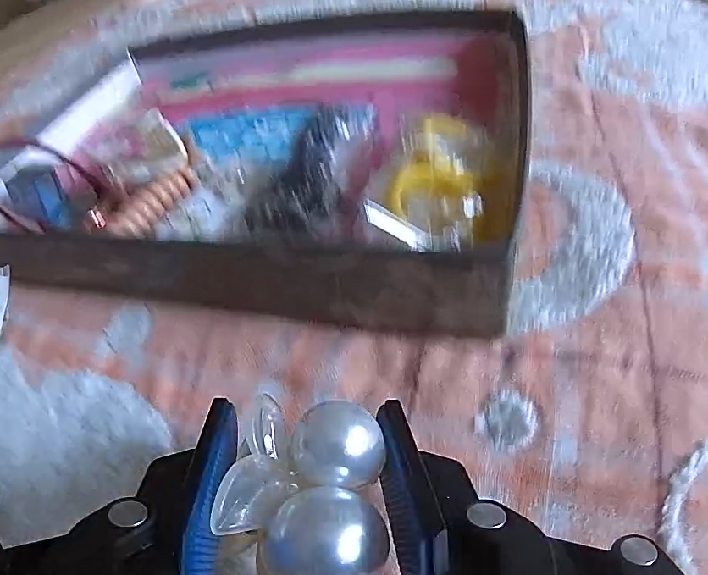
Operator: What's the range from the camera to point (445, 545)? (Unit: centimetres) Answer in JSON.
Robot: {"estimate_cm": 7.3}
Operator: If I'm looking through this camera, how far away is point (100, 121)? (Unit: centimetres) Answer in JSON.
Robot: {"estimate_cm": 34.9}
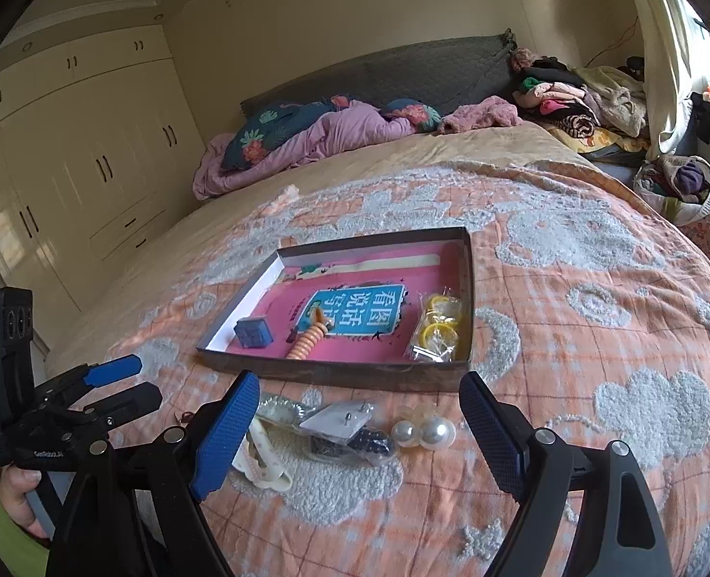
Operator: What's the range from the camera to point (431, 233)? (Unit: centimetres) Answer in JSON.
Robot: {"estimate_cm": 38.8}
Operator: If I'm looking through this camera, how far away is point (327, 544)? (Unit: centimetres) Answer in JSON.
Robot: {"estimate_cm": 15.2}
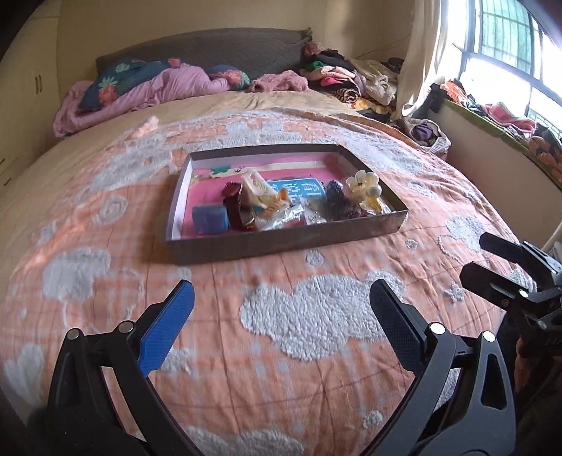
Operator: What's the range from the camera to point (460, 220)? (Unit: centimetres) Answer in JSON.
Robot: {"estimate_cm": 31.1}
Operator: If I'm looking through this camera, how far away is point (445, 140)? (Unit: centimetres) Answer in JSON.
Robot: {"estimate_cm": 115.9}
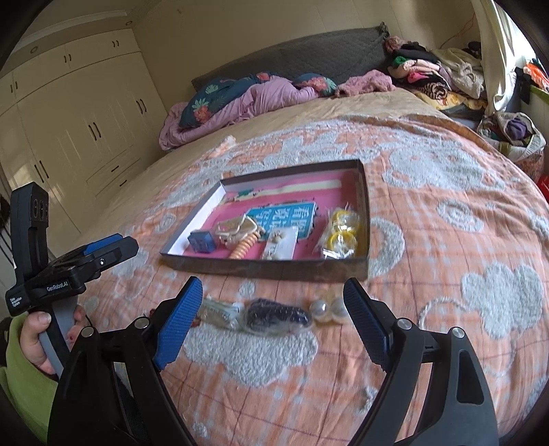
Operator: What's the range from the camera to point (253, 96)? (Unit: centimetres) Answer in JSON.
Robot: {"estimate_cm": 134.2}
Operator: If I'm looking through this camera, how far away is point (293, 101)? (Unit: centimetres) Answer in JSON.
Robot: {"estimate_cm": 130.2}
